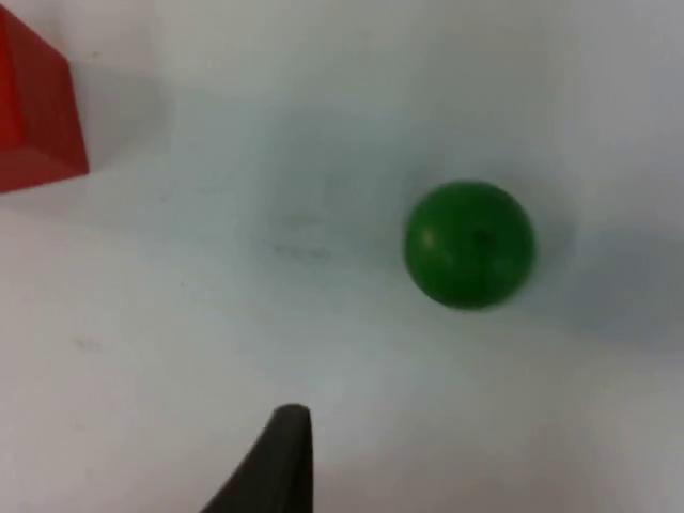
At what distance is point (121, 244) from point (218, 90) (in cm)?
7.2

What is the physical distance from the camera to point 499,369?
24.5 cm

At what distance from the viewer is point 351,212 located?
254 mm

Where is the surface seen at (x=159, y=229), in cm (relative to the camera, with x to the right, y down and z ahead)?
(-7.1, -1.8, 25.6)

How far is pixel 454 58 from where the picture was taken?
259mm

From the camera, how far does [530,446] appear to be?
0.24 meters

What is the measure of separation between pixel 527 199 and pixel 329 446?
0.12 metres

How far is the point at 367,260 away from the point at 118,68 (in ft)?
0.42

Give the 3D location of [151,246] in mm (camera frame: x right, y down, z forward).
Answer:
(-74, -11, 255)

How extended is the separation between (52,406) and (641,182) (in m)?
0.24

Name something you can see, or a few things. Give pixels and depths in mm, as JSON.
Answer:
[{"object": "ball", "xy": [469, 244], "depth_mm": 212}]

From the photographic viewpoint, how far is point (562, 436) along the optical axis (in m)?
0.24

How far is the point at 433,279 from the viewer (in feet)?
0.71

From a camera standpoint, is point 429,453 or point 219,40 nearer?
point 429,453

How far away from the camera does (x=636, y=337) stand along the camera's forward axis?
0.800ft

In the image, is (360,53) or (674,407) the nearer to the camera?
(674,407)

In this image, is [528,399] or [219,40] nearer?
[528,399]

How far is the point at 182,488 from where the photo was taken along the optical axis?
244 mm
